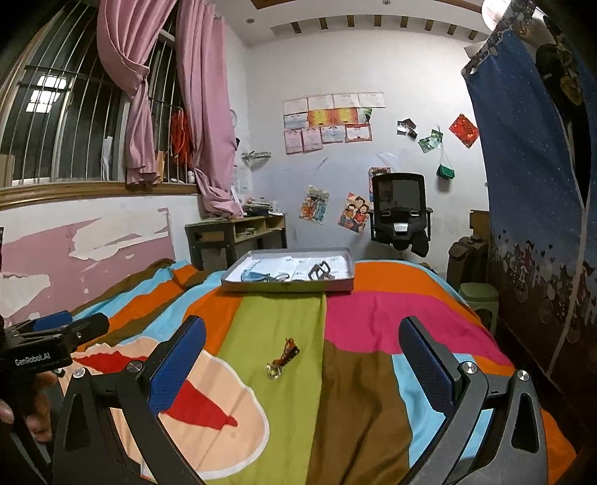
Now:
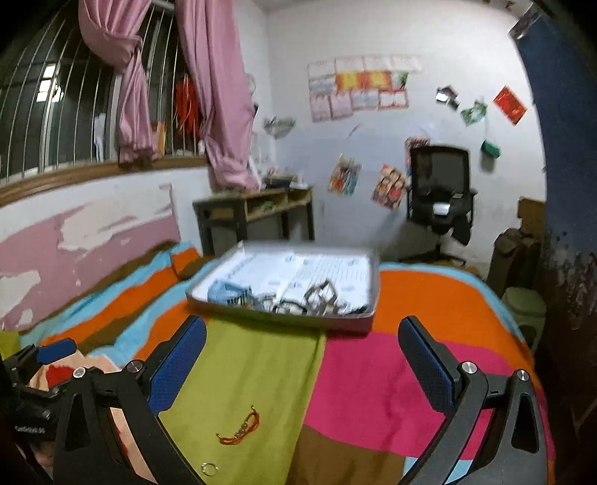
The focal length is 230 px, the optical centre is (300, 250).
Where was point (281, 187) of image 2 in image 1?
[260, 214]
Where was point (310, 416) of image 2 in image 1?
[326, 335]
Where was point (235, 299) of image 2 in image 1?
[261, 280]
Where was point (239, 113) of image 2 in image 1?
[224, 146]
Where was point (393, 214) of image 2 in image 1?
[359, 236]
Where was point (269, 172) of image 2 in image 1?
[248, 201]
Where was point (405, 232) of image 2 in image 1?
[370, 251]
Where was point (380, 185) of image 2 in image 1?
[347, 211]
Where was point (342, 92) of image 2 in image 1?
[313, 127]
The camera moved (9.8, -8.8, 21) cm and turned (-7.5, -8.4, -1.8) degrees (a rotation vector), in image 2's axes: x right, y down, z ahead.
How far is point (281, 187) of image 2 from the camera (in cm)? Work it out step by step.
In image 1: (260, 214)
Lens distortion: small
With the camera's turn undone = (260, 214) rotated by (7.5, 8.4, 1.8) degrees = (295, 182)
Parallax in x = 295 − 281 = 14 px
Pixels from centre = 295 − 300 = -5 px
Depth = (focal length × move right − pixels from centre × move ahead) / parallax = (230 × 9.8 − (-5) × 21) / 14 = (2254 − (-105)) / 14 = 2359 / 14 = 168.5 cm
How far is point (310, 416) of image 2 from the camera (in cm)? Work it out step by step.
In image 1: (326, 335)
Lens distortion: too large to triangulate
Depth by eye ≈ 22.5 cm
